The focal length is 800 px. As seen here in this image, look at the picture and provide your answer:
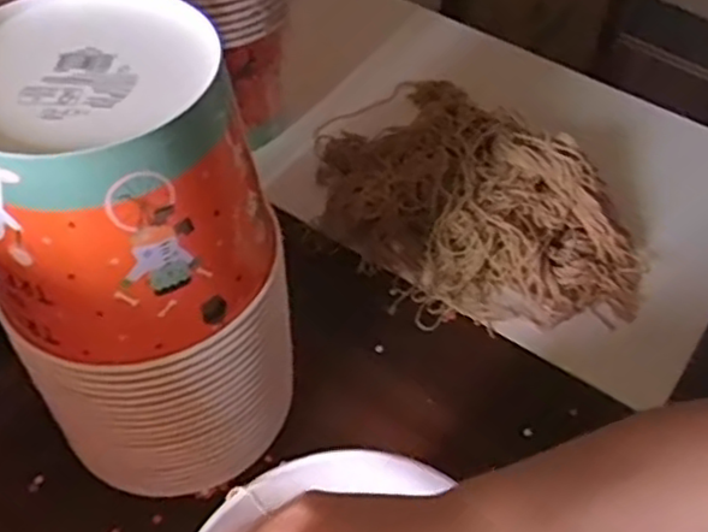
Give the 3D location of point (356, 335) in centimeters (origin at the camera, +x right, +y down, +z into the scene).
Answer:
(0.2, 5.3, 62.0)

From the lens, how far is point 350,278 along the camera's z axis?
0.652 m

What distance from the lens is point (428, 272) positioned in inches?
25.92

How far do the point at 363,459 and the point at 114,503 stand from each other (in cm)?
21.6

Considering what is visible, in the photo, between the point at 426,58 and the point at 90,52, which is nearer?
the point at 90,52

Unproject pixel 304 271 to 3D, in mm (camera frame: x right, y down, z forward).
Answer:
(-39, 4, 643)

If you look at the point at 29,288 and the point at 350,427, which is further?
the point at 350,427

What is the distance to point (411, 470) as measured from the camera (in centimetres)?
40.8

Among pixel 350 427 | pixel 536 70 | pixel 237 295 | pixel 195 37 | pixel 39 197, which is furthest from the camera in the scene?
pixel 536 70

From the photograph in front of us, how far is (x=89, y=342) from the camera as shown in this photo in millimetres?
418

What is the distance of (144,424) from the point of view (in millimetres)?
514

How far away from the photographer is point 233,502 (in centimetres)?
38.8

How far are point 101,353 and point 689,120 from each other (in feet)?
2.238

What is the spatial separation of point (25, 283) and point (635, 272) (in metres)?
0.476

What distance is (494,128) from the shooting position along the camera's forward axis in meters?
0.700

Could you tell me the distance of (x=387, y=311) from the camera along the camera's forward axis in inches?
25.15

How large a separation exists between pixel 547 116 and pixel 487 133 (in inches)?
11.87

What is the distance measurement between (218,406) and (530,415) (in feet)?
0.743

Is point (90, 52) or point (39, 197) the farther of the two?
point (90, 52)

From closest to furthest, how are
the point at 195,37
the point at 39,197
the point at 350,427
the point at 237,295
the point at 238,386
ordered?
the point at 39,197 → the point at 195,37 → the point at 237,295 → the point at 238,386 → the point at 350,427

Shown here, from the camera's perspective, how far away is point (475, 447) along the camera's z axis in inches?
22.66

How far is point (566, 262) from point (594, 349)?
2.91 inches

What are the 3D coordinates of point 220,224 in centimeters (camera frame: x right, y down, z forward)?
(-6.6, -2.1, 40.1)
